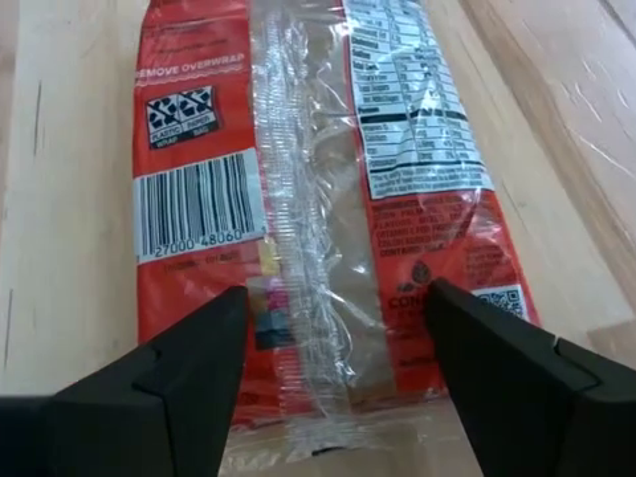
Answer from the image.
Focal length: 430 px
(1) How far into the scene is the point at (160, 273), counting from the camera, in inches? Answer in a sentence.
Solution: The distance between the lens and the point at (160, 273) is 3.7 inches.
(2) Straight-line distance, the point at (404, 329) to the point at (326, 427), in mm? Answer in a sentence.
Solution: The 3D distance between the point at (404, 329) and the point at (326, 427) comes to 27 millimetres.
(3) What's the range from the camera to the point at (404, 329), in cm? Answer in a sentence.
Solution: The distance between the lens and the point at (404, 329) is 9.3 centimetres.
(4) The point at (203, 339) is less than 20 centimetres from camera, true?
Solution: Yes
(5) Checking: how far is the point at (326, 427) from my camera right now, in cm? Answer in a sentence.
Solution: The estimated depth of the point at (326, 427) from the camera is 9.3 centimetres.
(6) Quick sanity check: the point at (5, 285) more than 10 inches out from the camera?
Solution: No
